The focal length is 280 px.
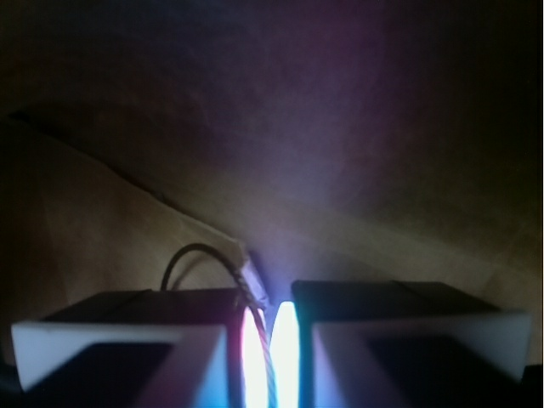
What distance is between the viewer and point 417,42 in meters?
0.043

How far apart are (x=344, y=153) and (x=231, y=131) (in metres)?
0.027

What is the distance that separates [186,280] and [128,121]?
0.046 meters

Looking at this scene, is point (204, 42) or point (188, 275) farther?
point (188, 275)

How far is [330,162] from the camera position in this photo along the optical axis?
0.066m

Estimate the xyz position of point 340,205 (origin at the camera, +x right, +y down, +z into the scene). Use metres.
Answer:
(0.020, -0.001, 0.069)

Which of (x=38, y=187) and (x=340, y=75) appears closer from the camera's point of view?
(x=340, y=75)

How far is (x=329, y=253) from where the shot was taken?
70mm

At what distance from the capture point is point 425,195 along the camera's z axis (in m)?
0.063

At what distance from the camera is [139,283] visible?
0.074m

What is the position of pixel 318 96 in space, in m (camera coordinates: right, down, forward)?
(0.012, -0.023, 0.056)

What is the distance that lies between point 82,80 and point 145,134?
20 millimetres

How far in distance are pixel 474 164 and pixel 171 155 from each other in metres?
0.072

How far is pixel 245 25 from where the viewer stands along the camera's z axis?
0.048 metres

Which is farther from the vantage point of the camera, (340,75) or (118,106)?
(118,106)

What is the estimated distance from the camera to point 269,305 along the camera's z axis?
0.071 meters

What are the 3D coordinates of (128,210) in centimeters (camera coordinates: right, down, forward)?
(-3.6, 0.1, 7.7)

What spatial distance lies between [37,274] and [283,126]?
0.082 meters

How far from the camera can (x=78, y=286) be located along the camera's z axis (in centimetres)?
7.6

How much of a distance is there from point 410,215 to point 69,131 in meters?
0.098

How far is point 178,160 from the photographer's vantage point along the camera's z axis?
0.075 metres
